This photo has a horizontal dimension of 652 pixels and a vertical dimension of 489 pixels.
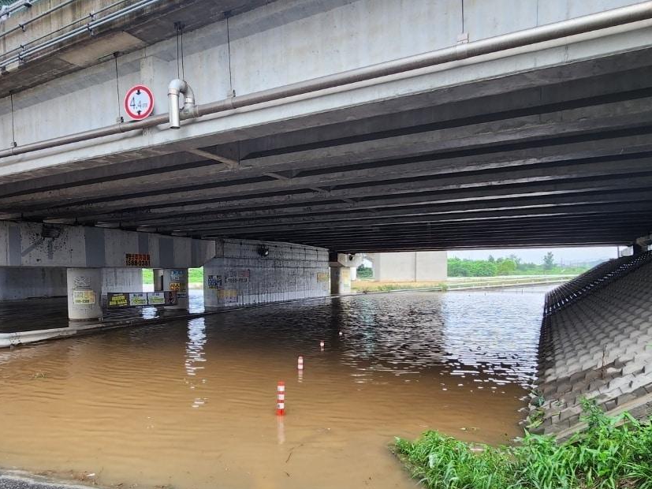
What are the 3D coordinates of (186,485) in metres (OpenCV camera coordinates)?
(-1.68, 2.89, 4.82)

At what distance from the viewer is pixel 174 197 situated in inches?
551

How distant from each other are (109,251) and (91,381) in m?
12.5

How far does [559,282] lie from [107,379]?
59.4m

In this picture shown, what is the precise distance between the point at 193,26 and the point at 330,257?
36691mm

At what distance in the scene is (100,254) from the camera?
2045 centimetres

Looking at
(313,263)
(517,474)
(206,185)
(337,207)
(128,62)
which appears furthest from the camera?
(313,263)

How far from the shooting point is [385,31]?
675cm

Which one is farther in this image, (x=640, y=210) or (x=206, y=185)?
(x=640, y=210)

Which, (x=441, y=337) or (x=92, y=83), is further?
(x=441, y=337)

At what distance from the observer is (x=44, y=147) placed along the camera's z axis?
950 centimetres

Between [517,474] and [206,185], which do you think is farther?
[206,185]

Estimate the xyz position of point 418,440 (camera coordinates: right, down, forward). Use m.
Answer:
(1.30, 2.85, 6.20)

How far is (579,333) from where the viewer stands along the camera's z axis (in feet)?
44.0

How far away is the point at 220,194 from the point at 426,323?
13.5 m

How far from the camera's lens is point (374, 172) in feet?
38.7

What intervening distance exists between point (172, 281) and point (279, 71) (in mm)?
23009

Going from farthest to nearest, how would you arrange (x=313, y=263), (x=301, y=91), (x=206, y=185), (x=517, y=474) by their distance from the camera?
(x=313, y=263) > (x=206, y=185) > (x=301, y=91) > (x=517, y=474)

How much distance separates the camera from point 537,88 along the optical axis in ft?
25.1

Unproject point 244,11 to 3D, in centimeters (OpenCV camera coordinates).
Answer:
(-138, -370, 761)

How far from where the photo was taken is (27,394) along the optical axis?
849 cm

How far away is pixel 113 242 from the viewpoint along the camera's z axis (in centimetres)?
2109

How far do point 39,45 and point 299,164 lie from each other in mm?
5578
